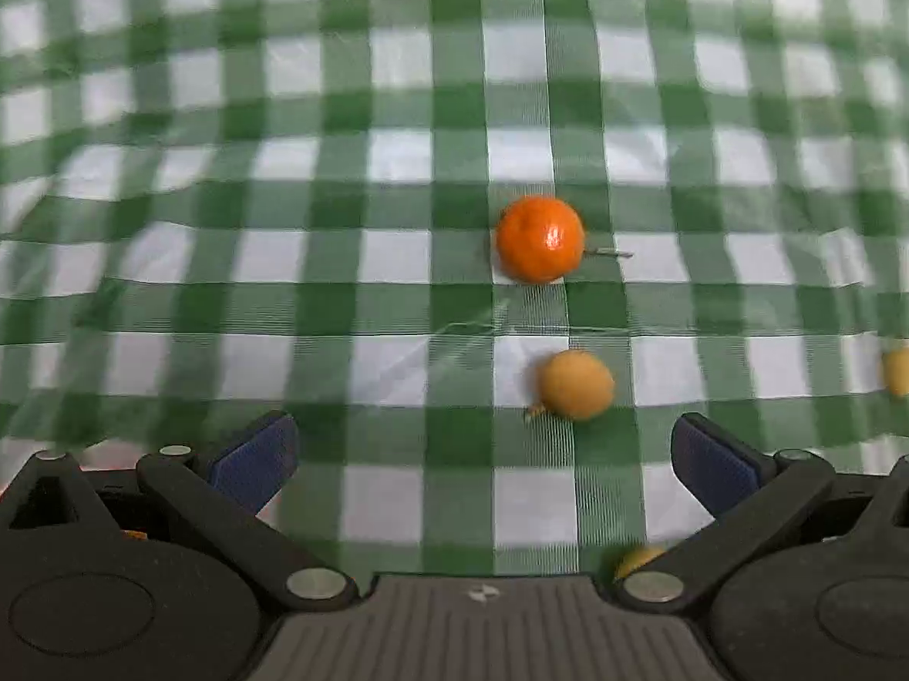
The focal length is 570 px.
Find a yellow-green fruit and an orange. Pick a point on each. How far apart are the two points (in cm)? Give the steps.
Yellow-green fruit: at (574, 384), depth ≈ 22.2 cm
Orange: at (540, 234), depth ≈ 24.2 cm
Gap across the image ≈ 6.1 cm
Depth gap = 24.2 − 22.2 = 2.0 cm
Total distance = √(gap across the image² + depth gap²) = √(6.1² + 2.0²) = 6.4 cm
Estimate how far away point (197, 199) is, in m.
0.269
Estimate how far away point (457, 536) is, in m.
0.206
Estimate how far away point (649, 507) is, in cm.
21.3
